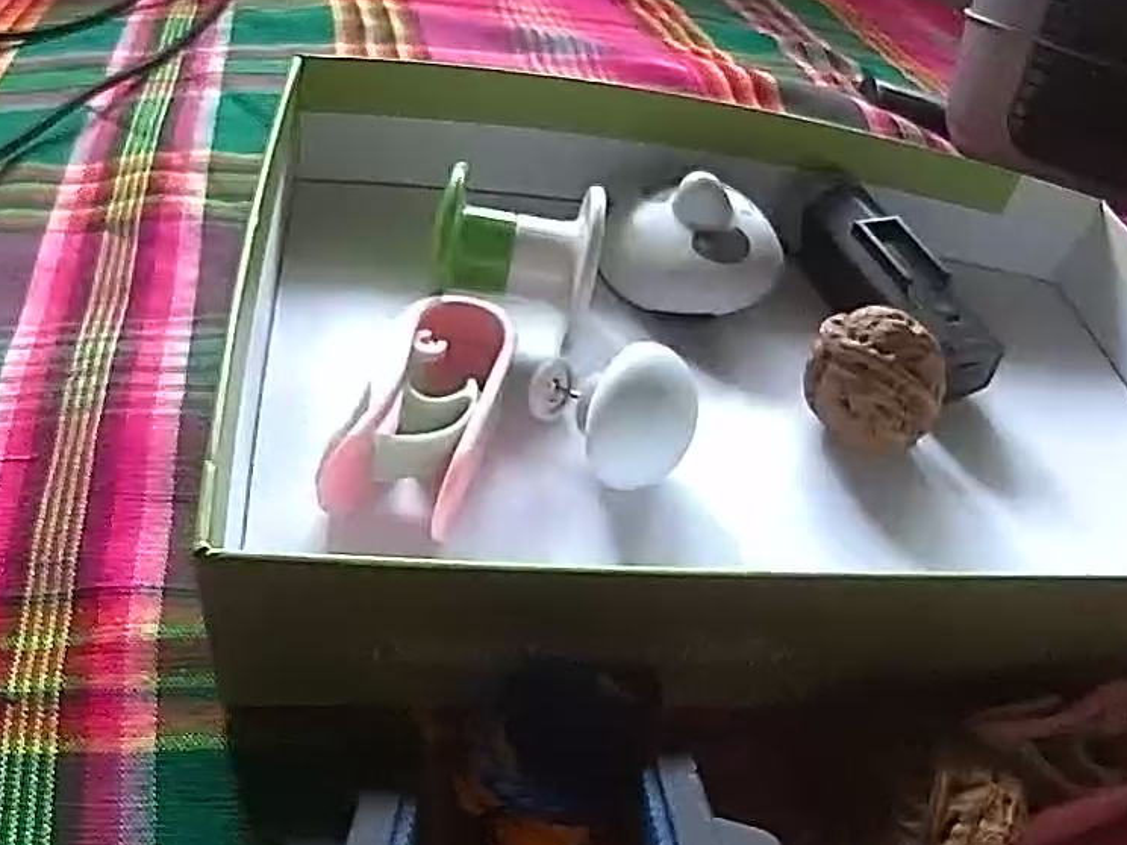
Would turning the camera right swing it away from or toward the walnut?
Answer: toward
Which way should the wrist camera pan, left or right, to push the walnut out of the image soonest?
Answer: left
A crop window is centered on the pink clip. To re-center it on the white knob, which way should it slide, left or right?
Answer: right
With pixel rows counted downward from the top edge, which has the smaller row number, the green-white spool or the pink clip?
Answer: the green-white spool
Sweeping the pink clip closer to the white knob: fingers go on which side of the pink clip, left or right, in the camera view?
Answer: left
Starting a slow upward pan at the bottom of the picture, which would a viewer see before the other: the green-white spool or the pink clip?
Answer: the pink clip
